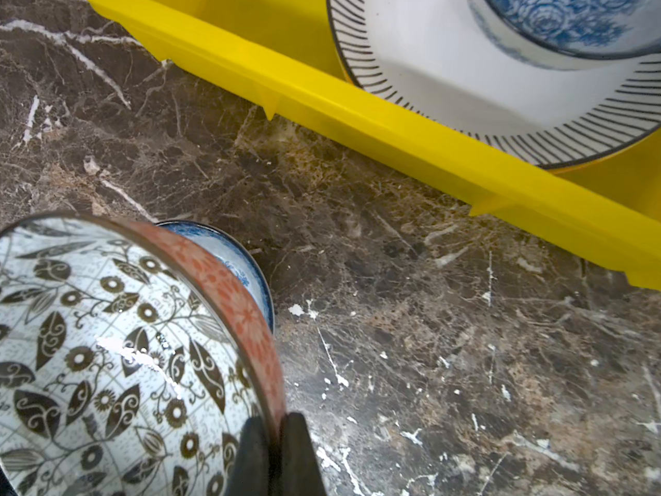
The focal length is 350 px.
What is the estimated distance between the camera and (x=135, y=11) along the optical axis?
162 millimetres

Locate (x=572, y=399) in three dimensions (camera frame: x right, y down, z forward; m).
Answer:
(0.152, 0.091, 0.257)

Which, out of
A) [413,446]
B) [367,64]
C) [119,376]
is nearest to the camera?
[119,376]

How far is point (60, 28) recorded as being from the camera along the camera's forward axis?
262 mm

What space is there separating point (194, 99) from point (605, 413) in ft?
1.145

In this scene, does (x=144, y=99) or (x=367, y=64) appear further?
(x=144, y=99)

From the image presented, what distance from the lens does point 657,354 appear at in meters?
0.257

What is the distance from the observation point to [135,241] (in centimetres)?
9.1

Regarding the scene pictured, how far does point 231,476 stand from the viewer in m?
0.071

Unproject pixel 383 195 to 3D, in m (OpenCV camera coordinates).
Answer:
(0.036, -0.036, 0.259)

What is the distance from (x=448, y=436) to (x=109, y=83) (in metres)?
0.359

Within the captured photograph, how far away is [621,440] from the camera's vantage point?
0.842 ft

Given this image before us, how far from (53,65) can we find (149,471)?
1.023 ft

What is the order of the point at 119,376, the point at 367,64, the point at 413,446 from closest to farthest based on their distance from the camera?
1. the point at 119,376
2. the point at 367,64
3. the point at 413,446

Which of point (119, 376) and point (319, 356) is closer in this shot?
point (119, 376)

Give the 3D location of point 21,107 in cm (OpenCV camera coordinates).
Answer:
(-26.9, -11.5, 26.2)

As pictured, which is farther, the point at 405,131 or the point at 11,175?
the point at 11,175

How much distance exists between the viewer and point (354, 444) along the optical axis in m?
0.258

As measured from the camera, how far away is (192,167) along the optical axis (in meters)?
0.260

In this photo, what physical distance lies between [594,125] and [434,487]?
9.00 inches

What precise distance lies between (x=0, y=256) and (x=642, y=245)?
0.232 m

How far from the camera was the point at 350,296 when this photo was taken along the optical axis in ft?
0.847

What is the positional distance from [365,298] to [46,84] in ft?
1.034
